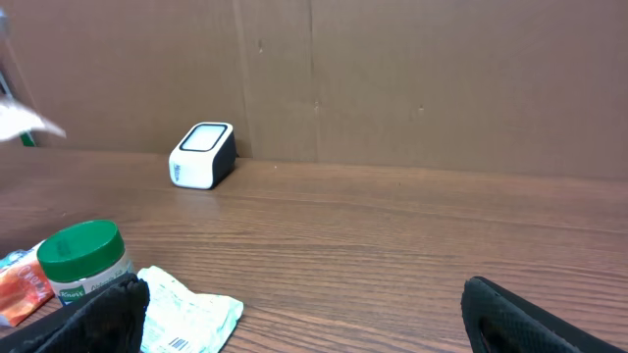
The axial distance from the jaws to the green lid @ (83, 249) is 14 cm.
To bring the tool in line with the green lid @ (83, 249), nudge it left.
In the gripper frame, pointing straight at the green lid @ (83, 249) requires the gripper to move down.
